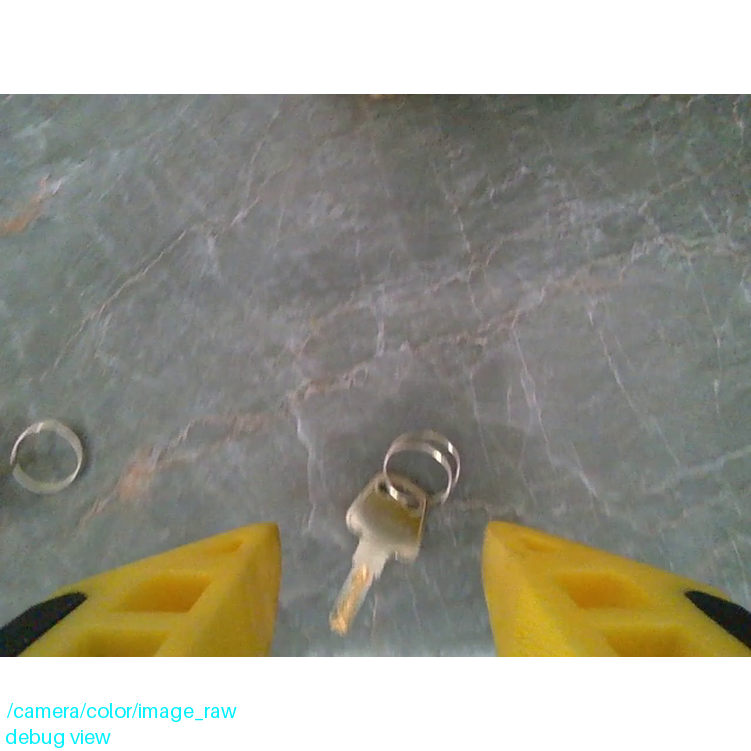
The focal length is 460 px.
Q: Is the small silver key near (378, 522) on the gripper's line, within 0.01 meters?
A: No
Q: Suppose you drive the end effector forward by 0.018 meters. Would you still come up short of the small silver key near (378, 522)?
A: Yes
